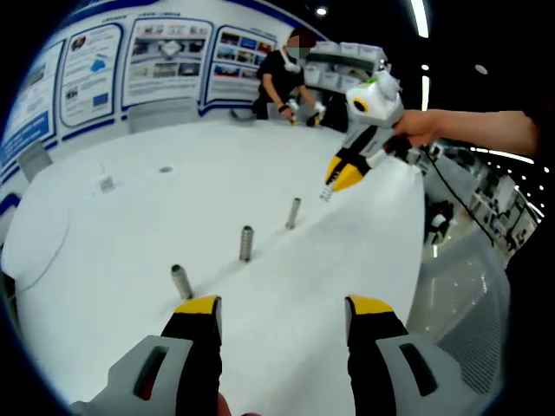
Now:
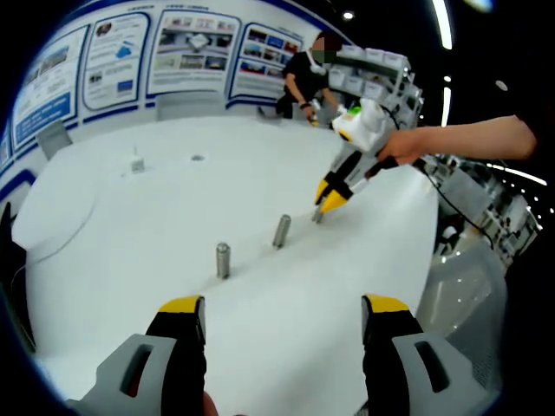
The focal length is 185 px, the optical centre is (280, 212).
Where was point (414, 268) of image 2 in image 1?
[404, 265]
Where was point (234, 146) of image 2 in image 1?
[205, 153]
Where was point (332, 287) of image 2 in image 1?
[311, 299]
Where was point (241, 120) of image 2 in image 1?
[215, 126]
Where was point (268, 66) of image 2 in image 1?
[242, 68]
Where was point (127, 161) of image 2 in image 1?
[96, 180]
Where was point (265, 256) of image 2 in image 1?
[234, 271]
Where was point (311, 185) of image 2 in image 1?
[286, 187]
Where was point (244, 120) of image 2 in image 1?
[219, 125]
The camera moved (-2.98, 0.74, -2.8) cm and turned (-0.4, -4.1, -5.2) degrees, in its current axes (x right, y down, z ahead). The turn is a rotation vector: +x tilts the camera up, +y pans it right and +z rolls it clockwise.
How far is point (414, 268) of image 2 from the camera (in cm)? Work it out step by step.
Match in image 1: (404, 265)
Lens distortion: too large to triangulate
Depth by eye ≈ 30.3 cm
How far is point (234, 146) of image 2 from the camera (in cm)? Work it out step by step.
Match in image 1: (205, 153)
Lens distortion: too large to triangulate
Depth by eye ≈ 57.4 cm
